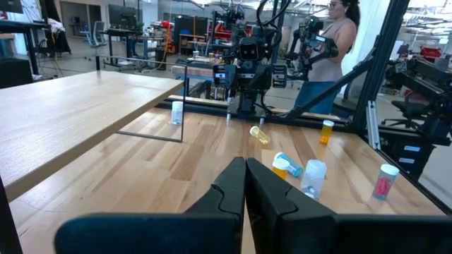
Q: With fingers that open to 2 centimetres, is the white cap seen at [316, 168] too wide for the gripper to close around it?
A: Yes.
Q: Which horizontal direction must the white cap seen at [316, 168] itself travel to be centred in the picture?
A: left
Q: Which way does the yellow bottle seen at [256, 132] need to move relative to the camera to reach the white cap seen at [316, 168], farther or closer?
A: closer
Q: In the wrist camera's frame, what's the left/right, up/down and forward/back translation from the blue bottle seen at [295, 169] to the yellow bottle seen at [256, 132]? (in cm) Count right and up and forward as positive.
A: [-5.8, 7.1, 15.7]
